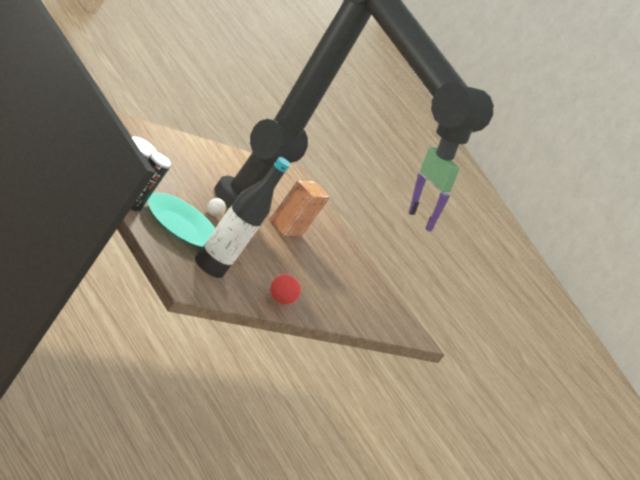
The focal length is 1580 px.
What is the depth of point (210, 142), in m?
4.076
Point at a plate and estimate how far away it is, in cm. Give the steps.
Position in the image: (181, 218)
Opposite edges: (150, 198), (207, 238)
Size in pixels = sqrt((207 - 150)^2 + (238 - 198)^2) = 70 px
True size: about 15.8 cm
Depth = focal length * true size / size in pixels = 1580 * 15.8 / 70 = 356.6 cm
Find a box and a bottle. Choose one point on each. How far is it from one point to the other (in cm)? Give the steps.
Box: at (299, 208), depth: about 384.7 cm
Bottle: at (240, 223), depth: about 339.4 cm
Difference in the image plane: about 12.8 cm
Depth difference = 384.7 - 339.4 = 45.3 cm
Total distance = sqrt(difference in the image plane^2 + depth difference^2) = sqrt(12.8^2 + 45.3^2) = 47.1 cm
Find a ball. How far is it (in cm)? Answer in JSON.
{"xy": [216, 207], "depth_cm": 368.4}
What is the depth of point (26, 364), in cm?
397.5
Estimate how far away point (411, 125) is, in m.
7.689
